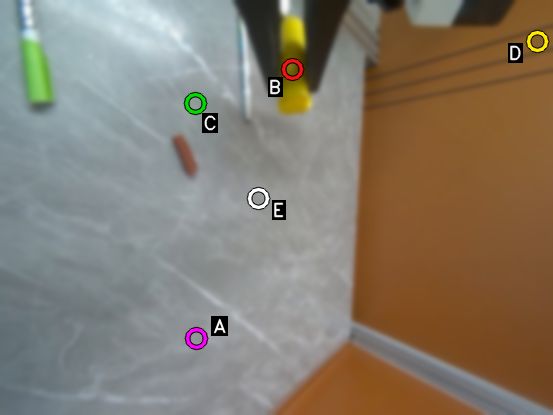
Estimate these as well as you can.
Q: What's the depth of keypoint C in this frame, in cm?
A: 28.8
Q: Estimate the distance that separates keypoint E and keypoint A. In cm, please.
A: 20.0
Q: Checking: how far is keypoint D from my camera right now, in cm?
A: 40.8
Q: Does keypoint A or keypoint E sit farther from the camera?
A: keypoint E
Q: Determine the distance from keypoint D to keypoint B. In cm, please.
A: 62.8
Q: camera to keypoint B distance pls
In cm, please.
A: 8.5
